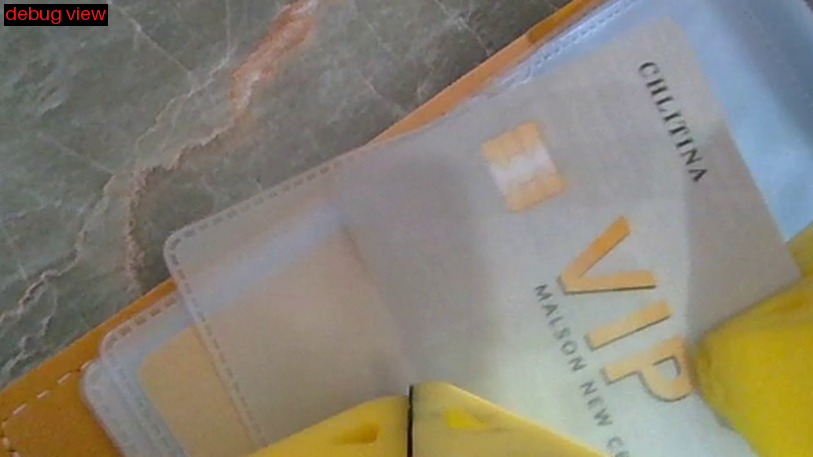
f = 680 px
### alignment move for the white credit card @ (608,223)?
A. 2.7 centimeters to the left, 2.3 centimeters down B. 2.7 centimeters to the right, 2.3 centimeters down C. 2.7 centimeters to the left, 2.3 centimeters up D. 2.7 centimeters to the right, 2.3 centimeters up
D.

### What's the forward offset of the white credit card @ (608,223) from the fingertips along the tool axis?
1.7 centimeters

